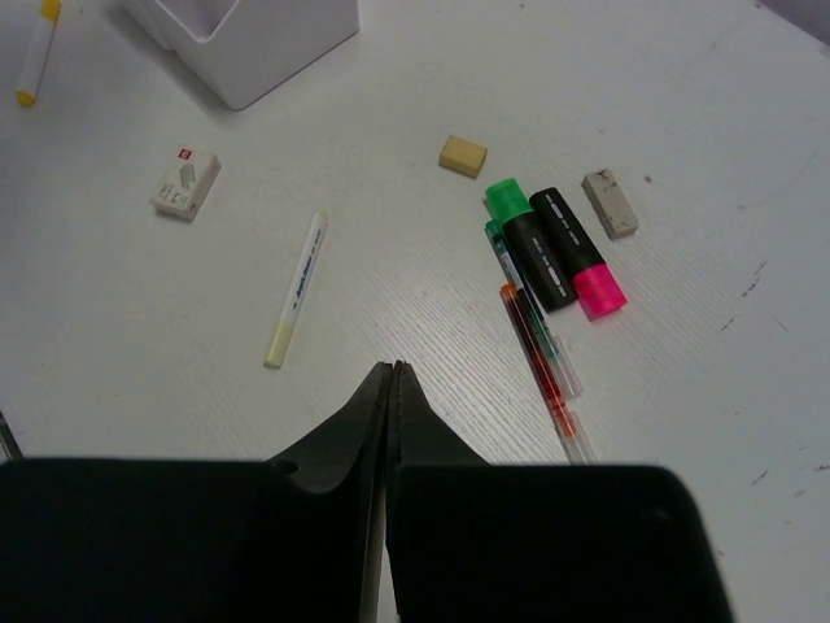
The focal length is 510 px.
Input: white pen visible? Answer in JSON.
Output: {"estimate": true}
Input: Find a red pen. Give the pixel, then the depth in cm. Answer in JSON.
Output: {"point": [536, 351], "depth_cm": 34.6}
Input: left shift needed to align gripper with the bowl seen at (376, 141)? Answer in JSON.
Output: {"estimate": null}
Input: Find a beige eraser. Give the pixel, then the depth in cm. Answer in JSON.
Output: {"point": [463, 156], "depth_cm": 39.5}
